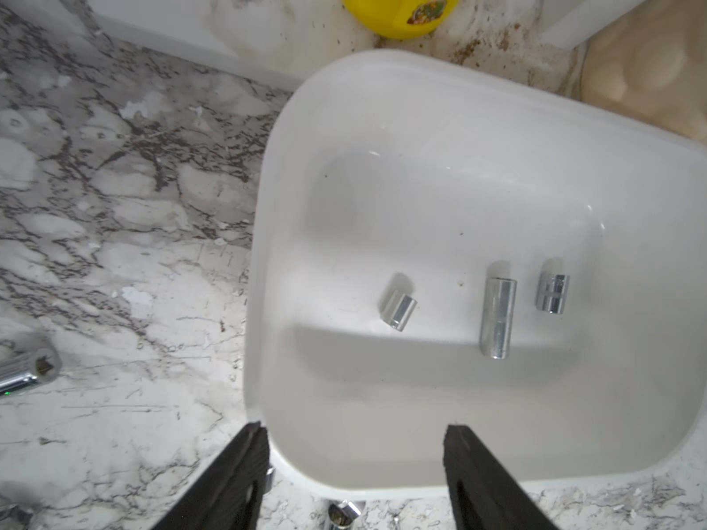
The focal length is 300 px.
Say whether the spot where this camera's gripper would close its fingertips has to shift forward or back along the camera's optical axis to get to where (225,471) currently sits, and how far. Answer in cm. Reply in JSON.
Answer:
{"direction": "back", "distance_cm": 2.3}

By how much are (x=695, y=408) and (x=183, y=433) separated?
28.5 cm

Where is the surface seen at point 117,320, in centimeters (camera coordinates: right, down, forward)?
(-12.3, 2.7, 15.5)

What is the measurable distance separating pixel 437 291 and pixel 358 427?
0.089m

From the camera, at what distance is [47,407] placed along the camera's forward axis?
15.1 centimetres

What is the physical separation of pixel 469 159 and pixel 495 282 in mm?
74

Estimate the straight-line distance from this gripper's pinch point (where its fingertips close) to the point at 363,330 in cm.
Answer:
8.8

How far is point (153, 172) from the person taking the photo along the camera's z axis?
0.499 feet

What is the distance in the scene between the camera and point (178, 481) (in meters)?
0.168

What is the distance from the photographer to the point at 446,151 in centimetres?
16.8

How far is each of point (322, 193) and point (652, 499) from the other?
1.250ft

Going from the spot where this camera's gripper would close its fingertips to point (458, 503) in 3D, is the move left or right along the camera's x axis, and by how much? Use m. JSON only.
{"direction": "right", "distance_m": 0.029}

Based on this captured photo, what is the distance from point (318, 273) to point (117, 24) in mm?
139

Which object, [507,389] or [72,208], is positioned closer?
[72,208]

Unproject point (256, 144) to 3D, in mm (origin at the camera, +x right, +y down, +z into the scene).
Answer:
(-52, -61, 162)

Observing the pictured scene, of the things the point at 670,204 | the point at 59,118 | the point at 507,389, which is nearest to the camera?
the point at 59,118

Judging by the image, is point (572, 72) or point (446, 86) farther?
point (572, 72)

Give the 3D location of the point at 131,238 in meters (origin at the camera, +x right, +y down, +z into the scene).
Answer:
(-0.114, -0.013, 0.153)

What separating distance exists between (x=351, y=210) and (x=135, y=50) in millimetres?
128

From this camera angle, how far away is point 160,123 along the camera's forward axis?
151 mm

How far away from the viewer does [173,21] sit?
0.444ft

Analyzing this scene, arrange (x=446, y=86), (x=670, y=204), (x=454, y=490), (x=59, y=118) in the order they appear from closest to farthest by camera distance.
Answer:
(x=454, y=490), (x=446, y=86), (x=59, y=118), (x=670, y=204)

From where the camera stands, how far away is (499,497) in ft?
0.207

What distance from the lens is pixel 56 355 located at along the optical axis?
0.149 meters

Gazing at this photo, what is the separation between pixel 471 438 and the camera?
0.084 metres

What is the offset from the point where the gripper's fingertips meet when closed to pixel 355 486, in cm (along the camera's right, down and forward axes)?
(0.1, 3.3, 2.6)

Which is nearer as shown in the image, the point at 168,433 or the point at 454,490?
the point at 454,490
